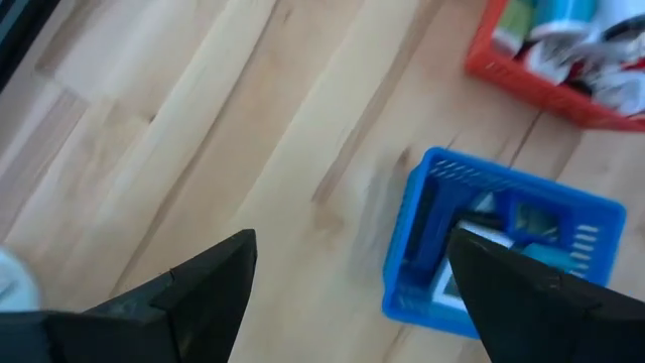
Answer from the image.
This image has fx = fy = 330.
Question: Is 30 cm more than the distance from the fingertips to the blue basket near (x=492, y=174)? Return JSON.
Answer: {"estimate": true}

